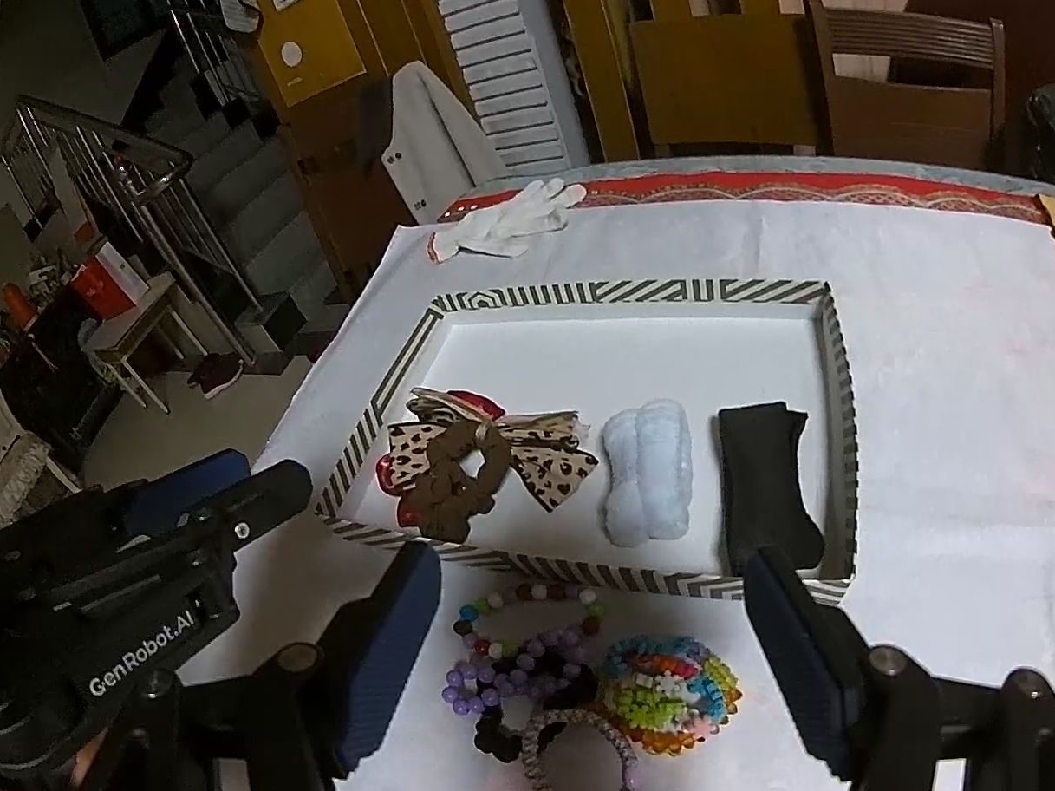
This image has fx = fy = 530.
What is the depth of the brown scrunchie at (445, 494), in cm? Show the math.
Actual size ≈ 4.6 cm
Edge pixels: (428, 467), (493, 499)
Apparent size = √((493 − 428)² + (499 − 467)²) = 72 px
Distance = focal length × actual size ÷ apparent size = 530 × 4.6 ÷ 72 = 33.9 cm
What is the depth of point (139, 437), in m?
2.007
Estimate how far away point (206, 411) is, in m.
1.941
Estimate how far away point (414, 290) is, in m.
0.548
